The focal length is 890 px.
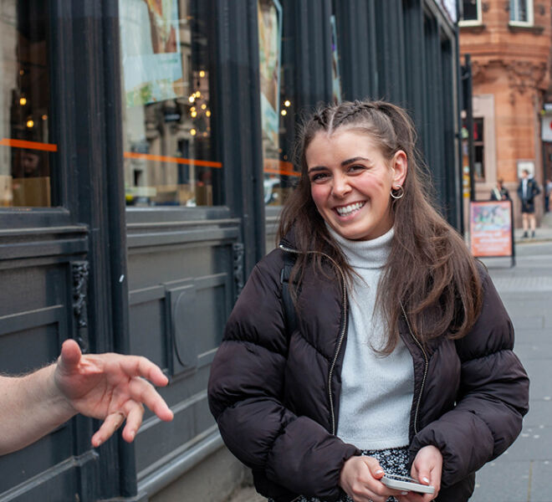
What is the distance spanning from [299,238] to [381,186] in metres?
0.27

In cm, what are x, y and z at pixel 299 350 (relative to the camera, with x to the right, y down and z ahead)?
(6, 25, 229)

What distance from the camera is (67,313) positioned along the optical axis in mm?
3633

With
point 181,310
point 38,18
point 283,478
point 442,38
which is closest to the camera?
point 283,478

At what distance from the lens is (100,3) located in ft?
12.8

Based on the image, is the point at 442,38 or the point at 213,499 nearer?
the point at 213,499

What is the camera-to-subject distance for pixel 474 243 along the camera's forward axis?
1602 cm

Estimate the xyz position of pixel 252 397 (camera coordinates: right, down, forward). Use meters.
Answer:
(-0.06, 0.37, 2.27)

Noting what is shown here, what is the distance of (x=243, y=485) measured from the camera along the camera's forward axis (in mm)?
5184

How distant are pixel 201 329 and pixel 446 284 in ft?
8.89

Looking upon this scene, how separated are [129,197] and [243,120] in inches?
46.1

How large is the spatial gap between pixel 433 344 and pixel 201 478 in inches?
108

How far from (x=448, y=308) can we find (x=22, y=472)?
72.5 inches

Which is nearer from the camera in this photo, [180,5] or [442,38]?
[180,5]

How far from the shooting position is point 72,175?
148 inches

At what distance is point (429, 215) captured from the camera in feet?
8.37

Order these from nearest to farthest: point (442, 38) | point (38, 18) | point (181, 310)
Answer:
point (38, 18), point (181, 310), point (442, 38)

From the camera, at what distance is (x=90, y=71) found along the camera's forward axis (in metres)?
3.78

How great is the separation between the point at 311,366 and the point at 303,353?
0.04 m

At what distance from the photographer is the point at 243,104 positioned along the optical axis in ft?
17.9

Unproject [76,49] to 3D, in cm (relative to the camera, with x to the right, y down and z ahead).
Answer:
(-85, -85, 378)

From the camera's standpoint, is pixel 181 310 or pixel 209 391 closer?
pixel 209 391

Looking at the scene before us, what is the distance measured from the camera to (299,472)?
2174 mm
